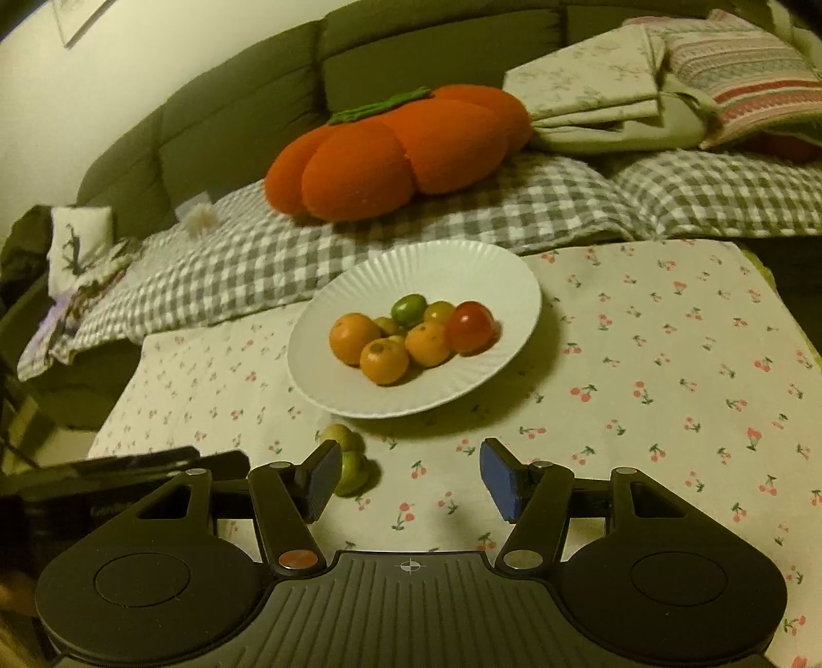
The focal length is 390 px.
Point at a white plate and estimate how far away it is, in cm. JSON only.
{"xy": [455, 272], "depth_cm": 34.6}
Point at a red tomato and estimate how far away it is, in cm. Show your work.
Location: (469, 328)
Opposite edges: (455, 351), (485, 307)
Size in the image = √((485 - 455)² + (351 - 307)²) = 53 px
True size ≈ 3.8 cm
Distance = focal length · true size / size in the image = 390 · 3.8 / 53 = 28.0 cm
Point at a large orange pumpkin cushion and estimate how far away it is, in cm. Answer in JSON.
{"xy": [358, 170], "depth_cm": 35.3}
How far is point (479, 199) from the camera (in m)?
0.392
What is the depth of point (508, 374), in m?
0.275
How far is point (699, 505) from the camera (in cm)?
15.8
